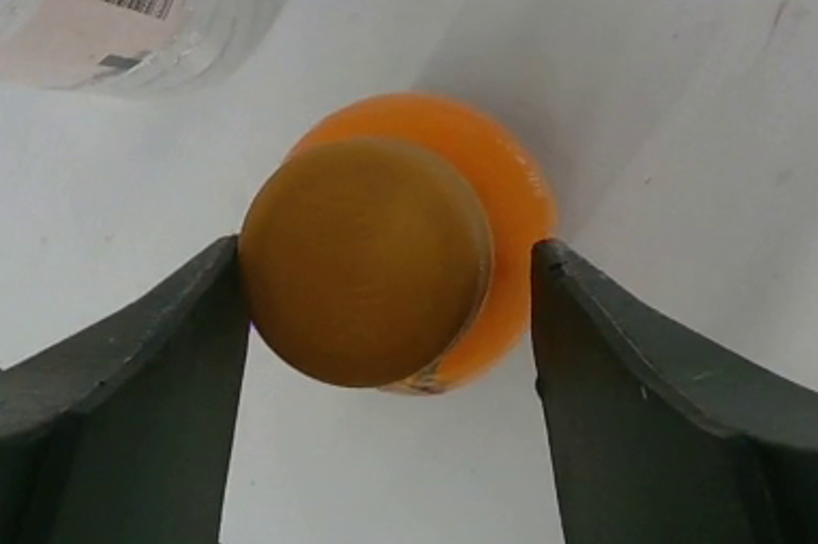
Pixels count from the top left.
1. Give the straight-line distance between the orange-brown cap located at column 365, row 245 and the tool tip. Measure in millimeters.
Around 15 mm to the orange-brown cap located at column 365, row 245.
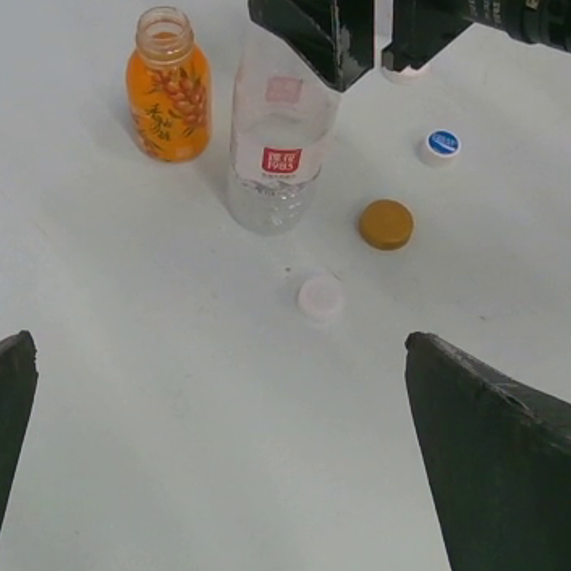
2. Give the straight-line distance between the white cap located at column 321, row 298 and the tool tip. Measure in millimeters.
Around 317 mm to the white cap located at column 321, row 298.
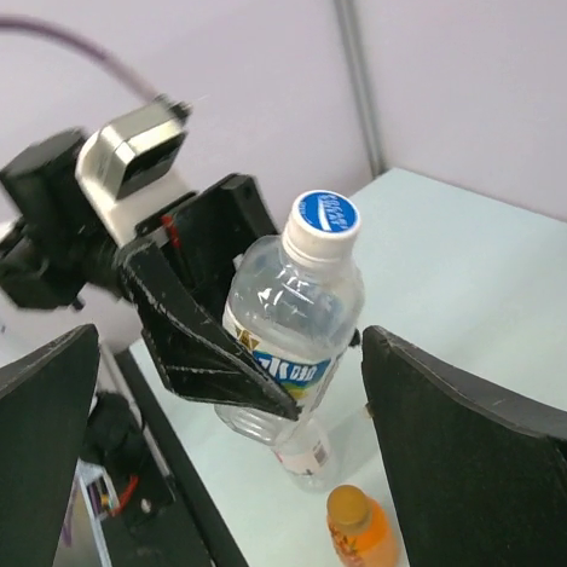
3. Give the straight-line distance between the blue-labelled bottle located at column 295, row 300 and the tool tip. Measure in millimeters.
Around 74 mm to the blue-labelled bottle located at column 295, row 300.
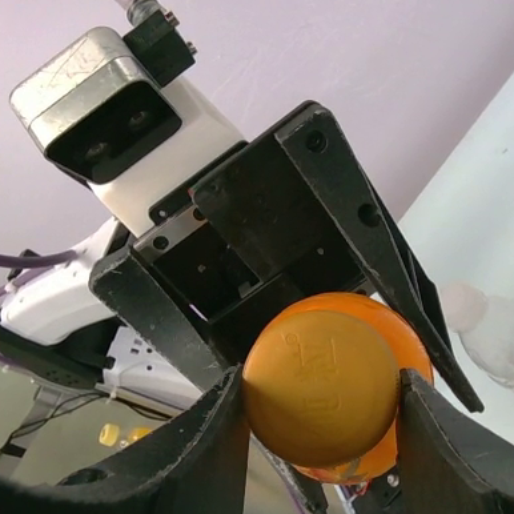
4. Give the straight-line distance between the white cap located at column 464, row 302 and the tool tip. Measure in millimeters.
Around 217 mm to the white cap located at column 464, row 302.
